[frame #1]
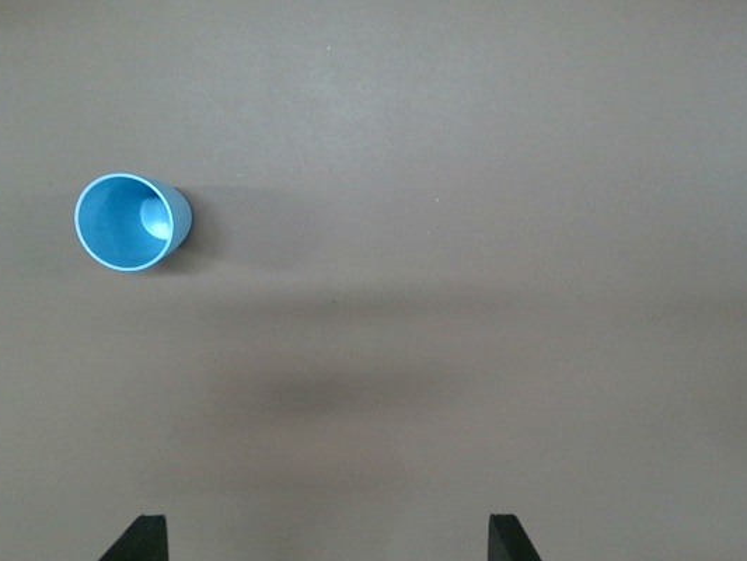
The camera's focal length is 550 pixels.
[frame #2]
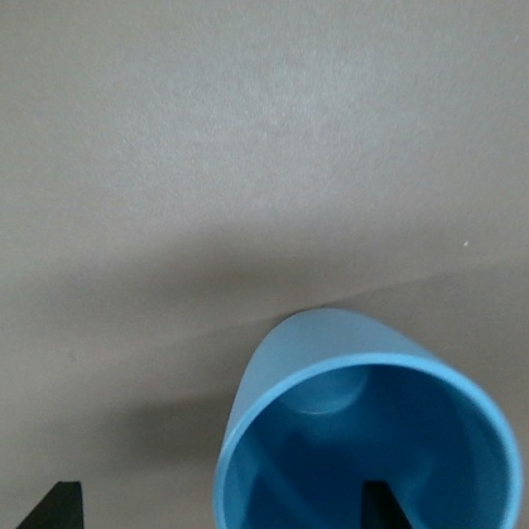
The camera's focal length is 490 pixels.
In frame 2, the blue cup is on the right.
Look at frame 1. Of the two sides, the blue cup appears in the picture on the left.
